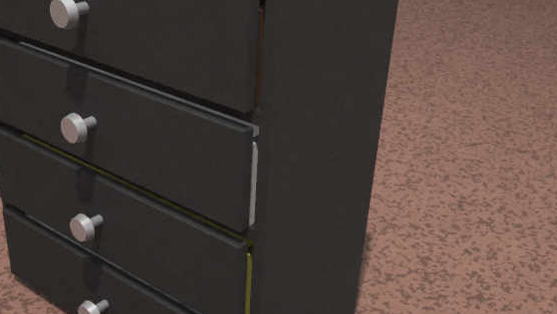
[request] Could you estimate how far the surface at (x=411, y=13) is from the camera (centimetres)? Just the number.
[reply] 211.8
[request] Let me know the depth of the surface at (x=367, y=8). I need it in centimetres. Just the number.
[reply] 59.8
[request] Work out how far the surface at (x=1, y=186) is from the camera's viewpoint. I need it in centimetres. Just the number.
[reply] 79.3
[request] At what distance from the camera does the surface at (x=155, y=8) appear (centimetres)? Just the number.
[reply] 54.9
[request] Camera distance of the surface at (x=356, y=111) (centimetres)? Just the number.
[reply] 64.2
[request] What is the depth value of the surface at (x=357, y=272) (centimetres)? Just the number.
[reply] 76.6
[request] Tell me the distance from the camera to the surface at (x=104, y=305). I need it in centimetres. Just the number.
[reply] 73.3
